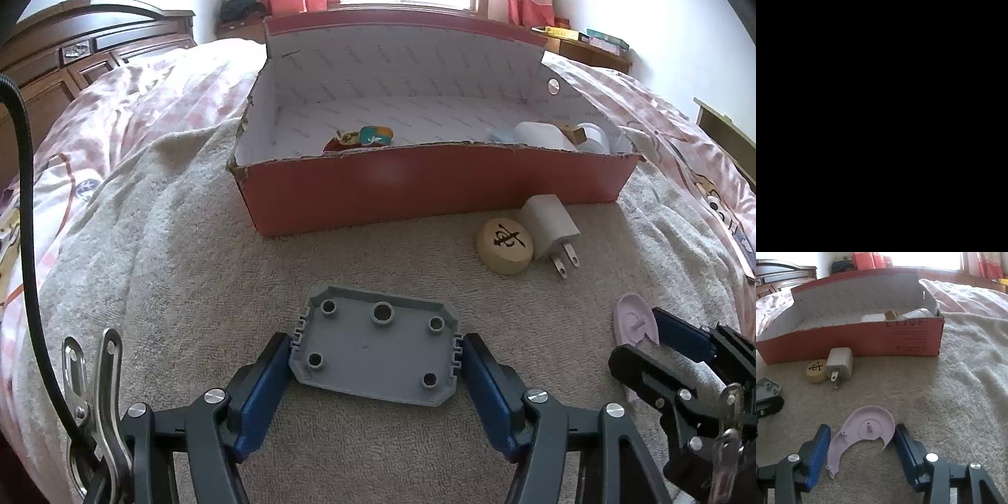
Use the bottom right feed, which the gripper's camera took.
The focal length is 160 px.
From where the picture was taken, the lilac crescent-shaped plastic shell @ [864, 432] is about 11.9 cm away.
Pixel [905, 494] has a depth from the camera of 8.3 cm.
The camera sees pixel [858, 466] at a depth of 10.1 cm.
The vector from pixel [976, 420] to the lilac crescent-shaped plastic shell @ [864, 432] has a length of 10.2 cm.
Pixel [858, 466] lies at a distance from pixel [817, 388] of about 9.9 cm.
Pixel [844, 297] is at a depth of 28.7 cm.
